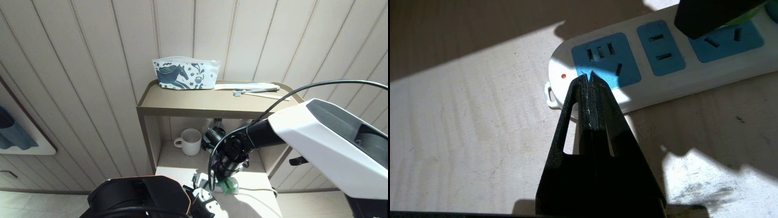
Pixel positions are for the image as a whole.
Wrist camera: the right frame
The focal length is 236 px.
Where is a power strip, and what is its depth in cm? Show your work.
Location: (660, 63)
Endpoints: (654, 11), (678, 97)
Span in pixels = √((678 - 654)² + (97 - 11)²) = 89 px
True span ≈ 5.4 cm
Depth = focal length · true span / span in pixels = 236 · 5.4 / 89 = 14.3 cm
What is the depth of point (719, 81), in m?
0.129
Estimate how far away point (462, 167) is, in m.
0.169
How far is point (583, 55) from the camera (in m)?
0.143
